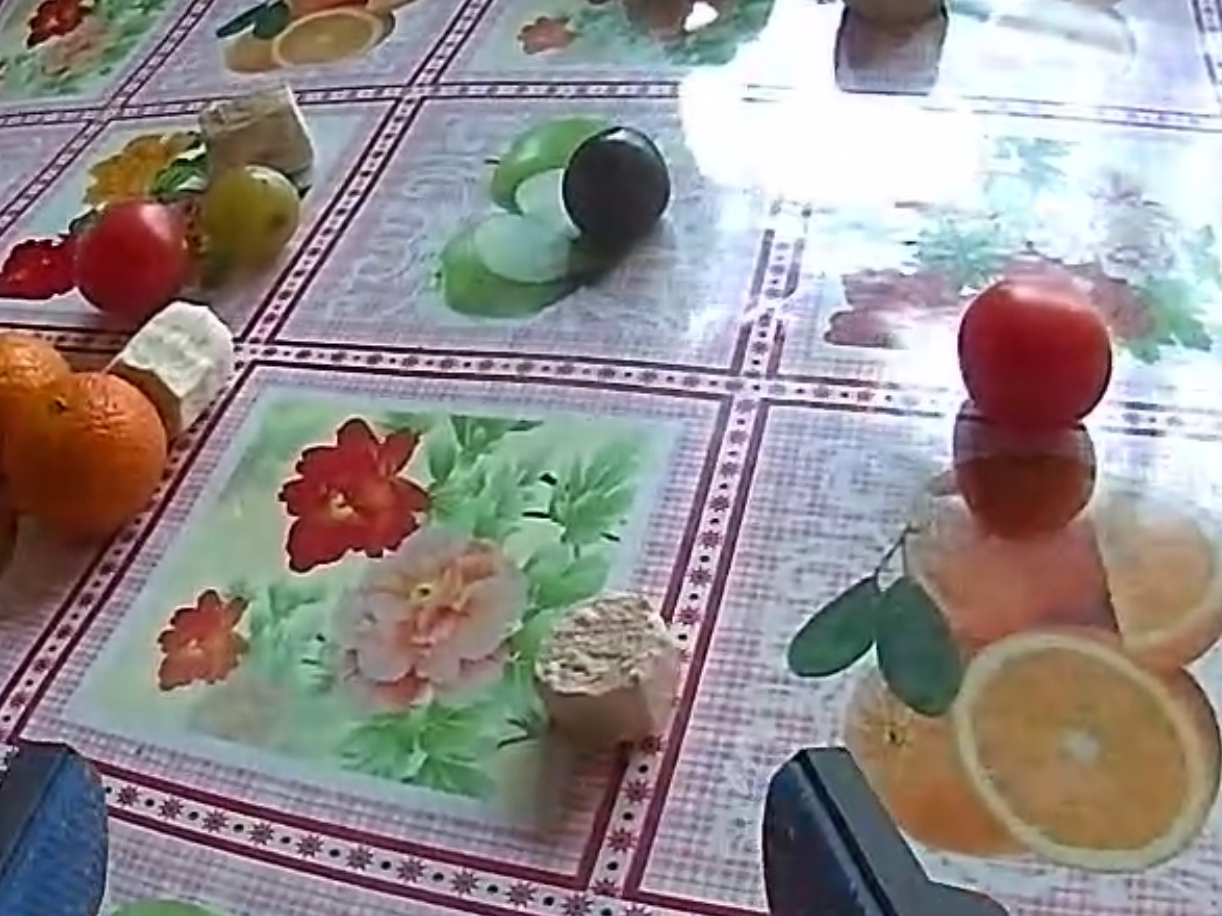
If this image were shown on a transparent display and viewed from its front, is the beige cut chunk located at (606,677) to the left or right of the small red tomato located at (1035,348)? left
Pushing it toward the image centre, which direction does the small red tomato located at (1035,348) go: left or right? left
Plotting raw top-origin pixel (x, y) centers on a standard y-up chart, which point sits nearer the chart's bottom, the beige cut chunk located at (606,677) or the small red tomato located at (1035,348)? the small red tomato
